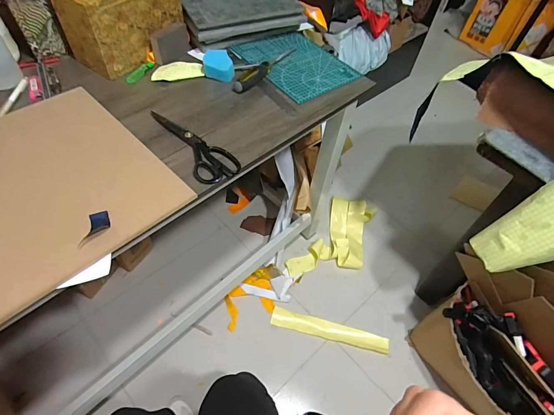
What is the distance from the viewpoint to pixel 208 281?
1.248 metres

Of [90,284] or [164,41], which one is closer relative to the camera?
[164,41]

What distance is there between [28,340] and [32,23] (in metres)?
0.891

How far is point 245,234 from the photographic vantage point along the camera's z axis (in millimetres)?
1345

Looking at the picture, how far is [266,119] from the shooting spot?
0.723 meters

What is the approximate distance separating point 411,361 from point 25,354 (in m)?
1.223

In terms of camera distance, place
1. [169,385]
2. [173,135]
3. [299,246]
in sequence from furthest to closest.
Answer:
[299,246] > [169,385] > [173,135]

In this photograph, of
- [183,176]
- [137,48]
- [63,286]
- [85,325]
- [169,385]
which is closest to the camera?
[63,286]

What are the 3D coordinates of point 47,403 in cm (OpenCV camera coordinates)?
(-68.6, 58.8, 99.5)

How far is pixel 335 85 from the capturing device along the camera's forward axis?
81.2 cm

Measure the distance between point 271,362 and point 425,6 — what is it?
1.789 metres

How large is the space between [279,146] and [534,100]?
51.0 cm

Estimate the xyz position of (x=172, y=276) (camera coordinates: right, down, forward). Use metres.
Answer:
(-0.399, 0.261, 1.266)

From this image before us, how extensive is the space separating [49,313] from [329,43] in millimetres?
1388

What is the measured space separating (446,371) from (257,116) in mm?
924

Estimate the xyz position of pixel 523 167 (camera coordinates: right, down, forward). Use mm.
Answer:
(499, -81, 674)

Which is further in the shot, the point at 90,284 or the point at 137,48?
the point at 90,284

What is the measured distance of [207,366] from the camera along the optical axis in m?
1.067

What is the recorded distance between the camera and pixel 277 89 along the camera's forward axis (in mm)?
796

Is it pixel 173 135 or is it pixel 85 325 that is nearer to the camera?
pixel 173 135

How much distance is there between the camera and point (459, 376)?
93.7 cm

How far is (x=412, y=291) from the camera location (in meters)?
1.260

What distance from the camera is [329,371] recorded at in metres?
1.094
